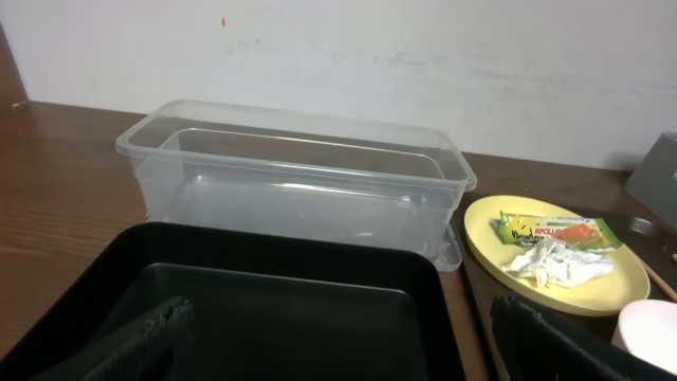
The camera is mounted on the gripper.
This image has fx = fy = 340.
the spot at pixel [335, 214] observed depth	32 centimetres
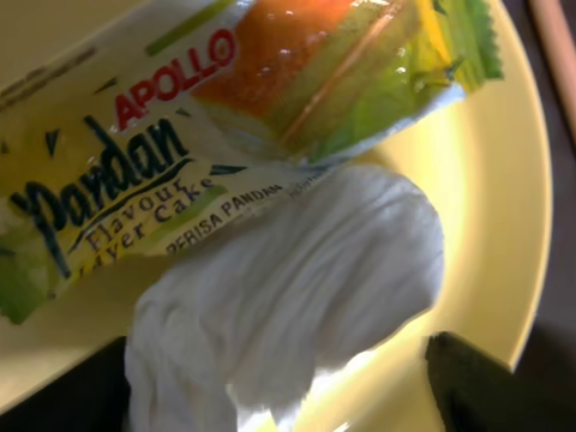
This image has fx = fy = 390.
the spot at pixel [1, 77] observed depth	9 centimetres
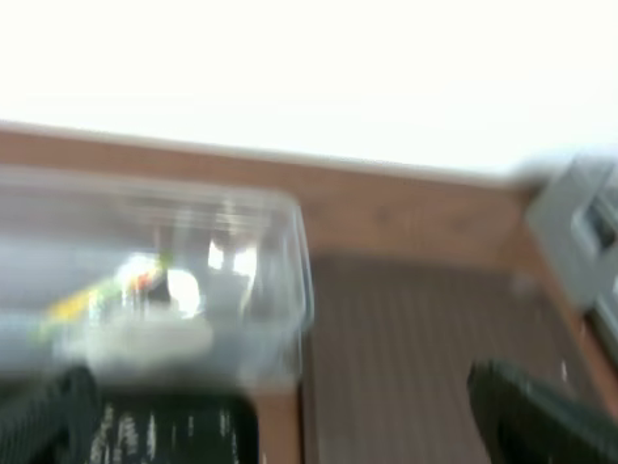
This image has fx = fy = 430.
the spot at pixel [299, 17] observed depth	45 centimetres
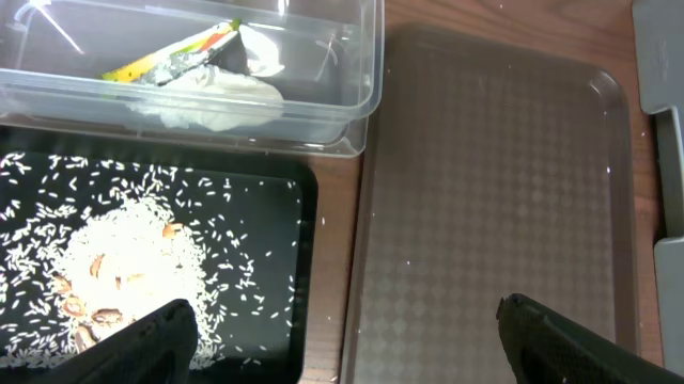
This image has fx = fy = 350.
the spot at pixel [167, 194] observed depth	30 centimetres
